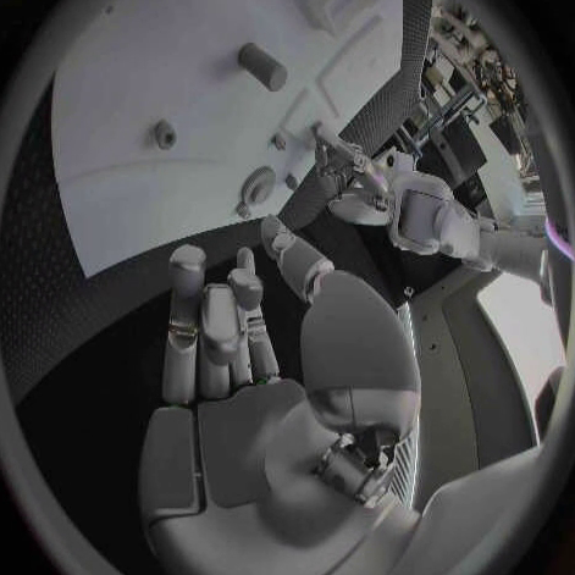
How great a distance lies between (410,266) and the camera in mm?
2328

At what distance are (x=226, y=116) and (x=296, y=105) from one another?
0.093 meters

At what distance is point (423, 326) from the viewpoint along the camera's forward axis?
2.069m

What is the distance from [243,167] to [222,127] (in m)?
0.074

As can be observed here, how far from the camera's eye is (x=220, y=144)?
12.5 centimetres

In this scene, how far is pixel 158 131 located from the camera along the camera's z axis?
6.7cm

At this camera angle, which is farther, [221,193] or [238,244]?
[238,244]

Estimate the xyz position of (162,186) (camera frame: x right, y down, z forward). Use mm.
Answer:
(-117, -77, 116)

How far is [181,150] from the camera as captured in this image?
9.7 centimetres

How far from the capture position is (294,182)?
27.7cm

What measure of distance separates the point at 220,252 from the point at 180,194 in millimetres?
195

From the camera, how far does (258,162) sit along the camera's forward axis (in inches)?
7.73

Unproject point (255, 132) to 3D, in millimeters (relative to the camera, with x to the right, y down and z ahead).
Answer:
(-34, -139, 149)

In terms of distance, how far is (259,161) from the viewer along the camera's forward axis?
19.6cm

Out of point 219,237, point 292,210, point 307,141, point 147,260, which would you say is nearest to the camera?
point 147,260

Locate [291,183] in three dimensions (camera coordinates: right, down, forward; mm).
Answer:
(8, -153, 279)

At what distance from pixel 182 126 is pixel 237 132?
60 mm

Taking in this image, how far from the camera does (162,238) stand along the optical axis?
0.166 m

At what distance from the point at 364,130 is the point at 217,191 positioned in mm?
377

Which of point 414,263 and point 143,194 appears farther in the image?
point 414,263

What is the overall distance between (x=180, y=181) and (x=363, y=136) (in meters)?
0.439

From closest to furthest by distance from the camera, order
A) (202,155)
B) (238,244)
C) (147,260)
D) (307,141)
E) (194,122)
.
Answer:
(194,122) < (202,155) < (147,260) < (307,141) < (238,244)

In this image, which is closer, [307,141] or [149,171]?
[149,171]
